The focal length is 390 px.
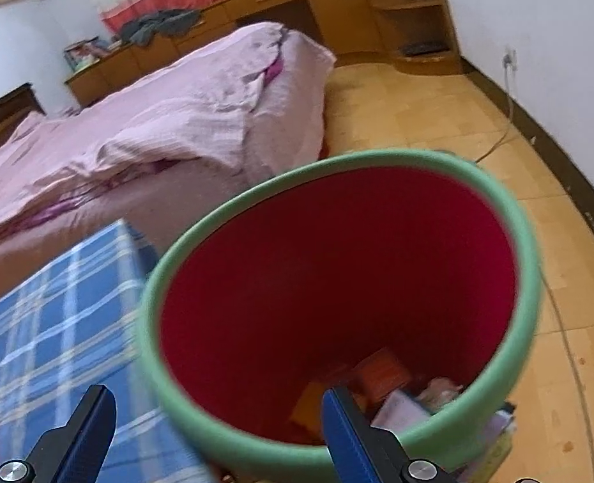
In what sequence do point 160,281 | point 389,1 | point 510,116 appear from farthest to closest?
point 389,1 → point 510,116 → point 160,281

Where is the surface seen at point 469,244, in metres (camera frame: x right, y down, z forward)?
(0.124, -0.001, 0.265)

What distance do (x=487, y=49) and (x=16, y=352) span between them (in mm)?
1916

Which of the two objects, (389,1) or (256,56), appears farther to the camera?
(389,1)

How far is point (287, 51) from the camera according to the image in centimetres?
156.6

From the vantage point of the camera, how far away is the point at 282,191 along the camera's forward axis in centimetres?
32.1

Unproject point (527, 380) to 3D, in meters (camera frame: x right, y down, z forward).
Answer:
(0.479, 0.253, 0.661)

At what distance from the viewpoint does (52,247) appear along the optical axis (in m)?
0.919

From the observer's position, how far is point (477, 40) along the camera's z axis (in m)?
1.569

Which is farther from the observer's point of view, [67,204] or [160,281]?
[67,204]

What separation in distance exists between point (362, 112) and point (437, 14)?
2.968 ft

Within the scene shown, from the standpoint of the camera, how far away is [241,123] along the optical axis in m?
0.798

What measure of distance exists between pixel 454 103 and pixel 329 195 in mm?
1736

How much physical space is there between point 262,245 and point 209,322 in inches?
3.02

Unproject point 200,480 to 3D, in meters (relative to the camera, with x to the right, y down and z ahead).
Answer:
(-0.042, 0.112, 0.158)

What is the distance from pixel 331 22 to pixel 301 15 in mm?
277

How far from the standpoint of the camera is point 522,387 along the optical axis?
2.147 ft

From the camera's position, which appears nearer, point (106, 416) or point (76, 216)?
point (106, 416)

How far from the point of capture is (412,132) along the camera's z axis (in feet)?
5.367

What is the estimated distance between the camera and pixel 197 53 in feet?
6.742

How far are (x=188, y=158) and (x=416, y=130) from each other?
3.873 ft

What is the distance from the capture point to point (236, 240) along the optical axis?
311 mm

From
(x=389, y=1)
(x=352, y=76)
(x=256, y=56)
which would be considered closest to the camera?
(x=256, y=56)
